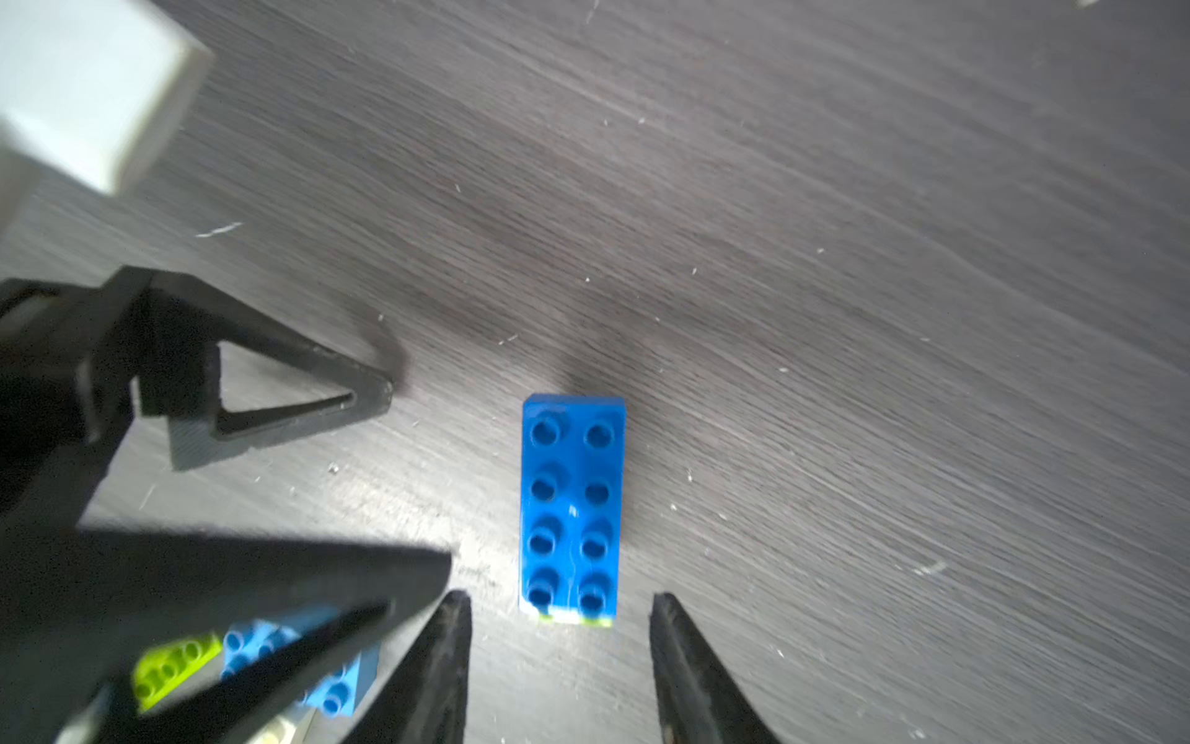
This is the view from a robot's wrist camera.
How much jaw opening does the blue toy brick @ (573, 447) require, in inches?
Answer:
1.2 inches
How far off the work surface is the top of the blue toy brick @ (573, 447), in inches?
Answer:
2.4 inches
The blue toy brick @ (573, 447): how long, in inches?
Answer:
2.6 inches
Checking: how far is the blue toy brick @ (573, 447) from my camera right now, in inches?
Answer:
5.0 inches
